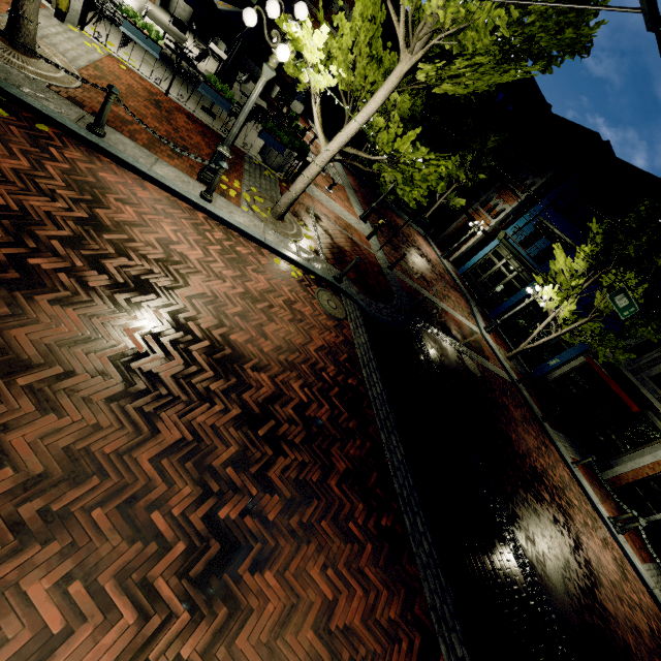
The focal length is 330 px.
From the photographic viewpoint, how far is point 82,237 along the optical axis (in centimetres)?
442

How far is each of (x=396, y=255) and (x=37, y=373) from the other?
14767 mm

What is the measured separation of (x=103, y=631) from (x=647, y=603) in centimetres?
1431

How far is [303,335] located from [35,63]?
6.78 m

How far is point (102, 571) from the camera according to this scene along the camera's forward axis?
102 inches

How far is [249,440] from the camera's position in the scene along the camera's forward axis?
4180 mm

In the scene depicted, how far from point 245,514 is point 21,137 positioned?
20.0ft

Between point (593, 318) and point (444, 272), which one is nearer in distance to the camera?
point (593, 318)

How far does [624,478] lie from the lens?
1490cm

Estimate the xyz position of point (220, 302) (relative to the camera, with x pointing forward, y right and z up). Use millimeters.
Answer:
(5445, -1812, 468)

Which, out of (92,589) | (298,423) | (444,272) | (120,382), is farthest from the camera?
(444,272)

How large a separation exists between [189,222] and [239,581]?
18.8 ft

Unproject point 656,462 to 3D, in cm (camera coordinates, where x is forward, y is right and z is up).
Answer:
(1433, 1413, -571)

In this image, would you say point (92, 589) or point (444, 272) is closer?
point (92, 589)

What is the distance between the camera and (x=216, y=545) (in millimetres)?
3203

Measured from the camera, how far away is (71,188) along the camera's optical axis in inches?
190

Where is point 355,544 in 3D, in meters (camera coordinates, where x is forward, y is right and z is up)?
(4.27, 0.33, -2.77)

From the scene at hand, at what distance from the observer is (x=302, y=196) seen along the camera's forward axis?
11.5 meters

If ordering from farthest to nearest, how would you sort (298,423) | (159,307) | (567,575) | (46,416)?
(567,575) → (298,423) → (159,307) → (46,416)

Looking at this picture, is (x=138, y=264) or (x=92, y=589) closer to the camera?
(x=92, y=589)

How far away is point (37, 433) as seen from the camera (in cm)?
283

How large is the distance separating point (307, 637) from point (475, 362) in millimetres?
12209

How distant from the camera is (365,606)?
3828mm
